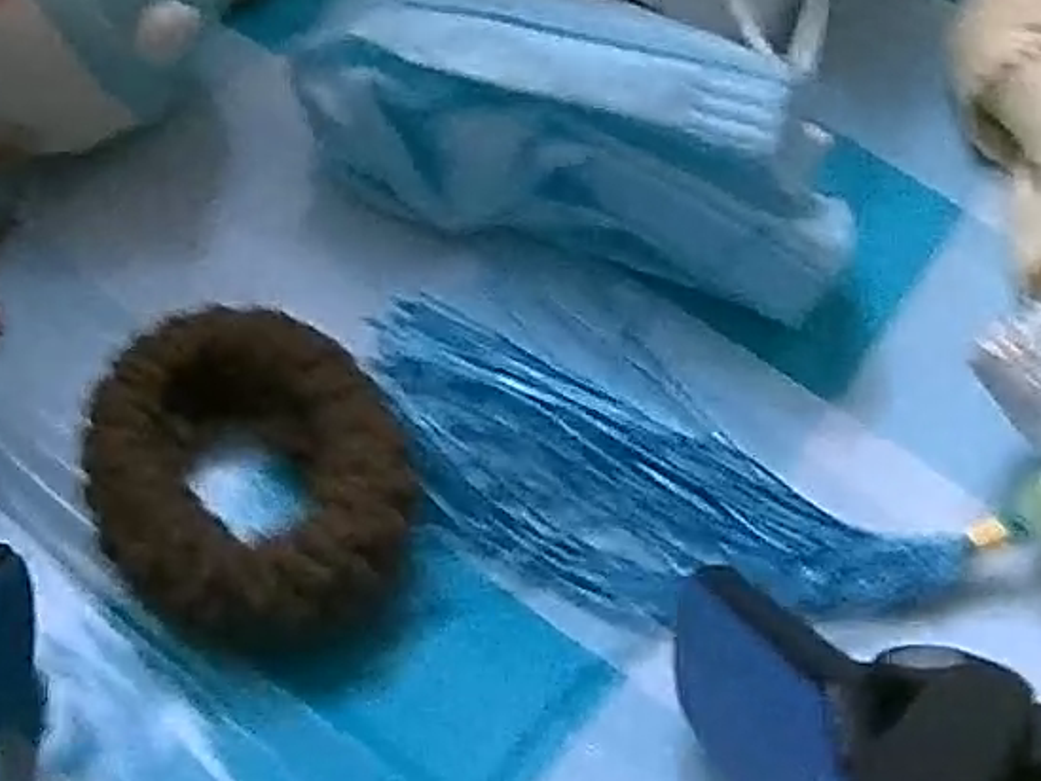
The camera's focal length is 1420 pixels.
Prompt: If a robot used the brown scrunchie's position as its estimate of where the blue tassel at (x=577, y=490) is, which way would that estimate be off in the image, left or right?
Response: left

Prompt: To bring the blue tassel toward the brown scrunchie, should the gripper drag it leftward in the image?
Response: yes

